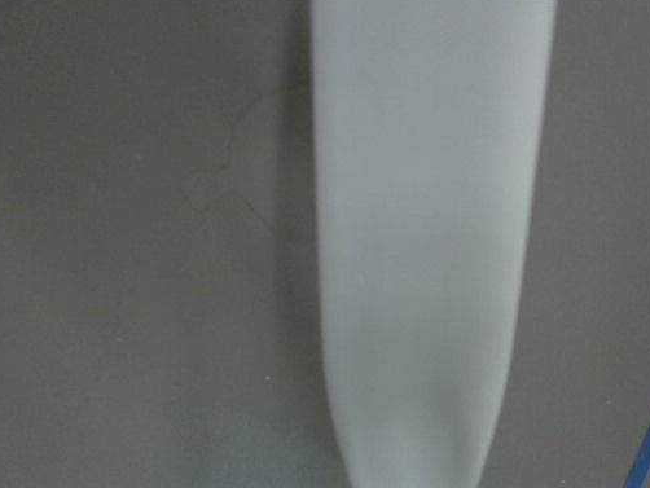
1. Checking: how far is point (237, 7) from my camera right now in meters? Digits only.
0.225
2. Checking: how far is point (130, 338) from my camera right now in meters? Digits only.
0.283
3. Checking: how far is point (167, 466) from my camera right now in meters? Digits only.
0.316
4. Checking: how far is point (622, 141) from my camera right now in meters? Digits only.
0.244
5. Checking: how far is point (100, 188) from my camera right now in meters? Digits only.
0.254
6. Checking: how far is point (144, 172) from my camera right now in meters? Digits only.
0.251
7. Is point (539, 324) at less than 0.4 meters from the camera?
Yes.
